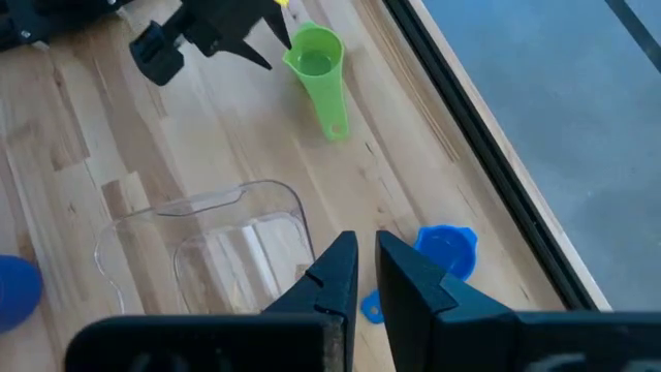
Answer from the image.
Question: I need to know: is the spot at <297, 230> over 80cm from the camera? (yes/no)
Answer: No

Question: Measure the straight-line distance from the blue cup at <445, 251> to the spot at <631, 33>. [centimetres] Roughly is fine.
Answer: Roughly 168cm in a straight line.

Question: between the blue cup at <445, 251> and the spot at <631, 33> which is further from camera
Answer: The more distant is the spot at <631, 33>.

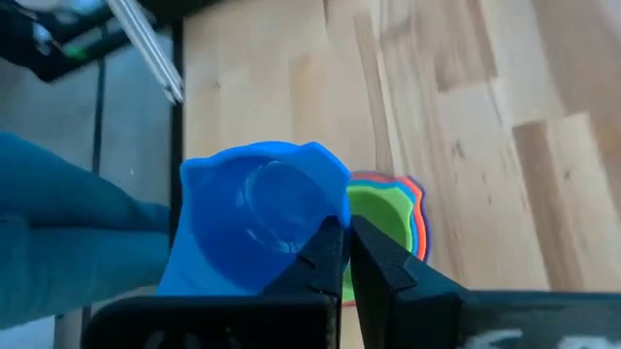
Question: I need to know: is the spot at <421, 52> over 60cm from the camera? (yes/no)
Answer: No

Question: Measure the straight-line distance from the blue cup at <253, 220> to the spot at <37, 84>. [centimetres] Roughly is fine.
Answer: Roughly 294cm in a straight line.

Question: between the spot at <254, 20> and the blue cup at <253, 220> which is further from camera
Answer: The more distant is the spot at <254, 20>.

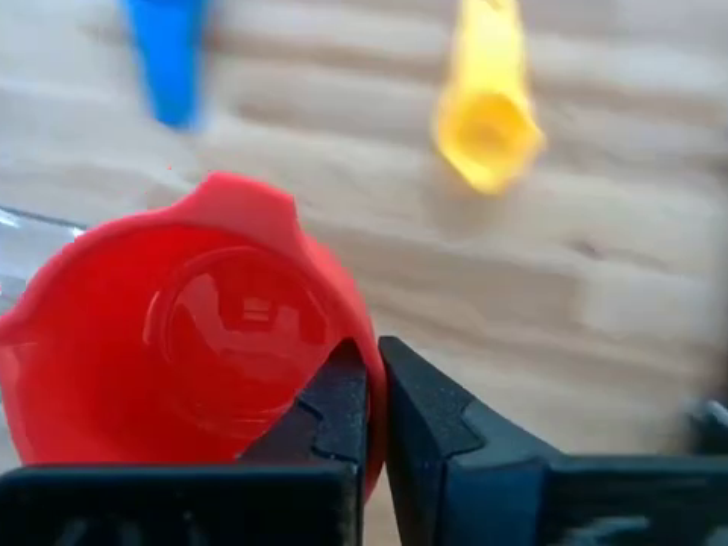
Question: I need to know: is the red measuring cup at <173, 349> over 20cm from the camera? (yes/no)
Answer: No

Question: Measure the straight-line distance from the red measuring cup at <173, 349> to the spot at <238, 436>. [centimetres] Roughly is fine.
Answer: Roughly 3cm in a straight line.

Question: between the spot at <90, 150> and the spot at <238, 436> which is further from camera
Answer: The more distant is the spot at <90, 150>.

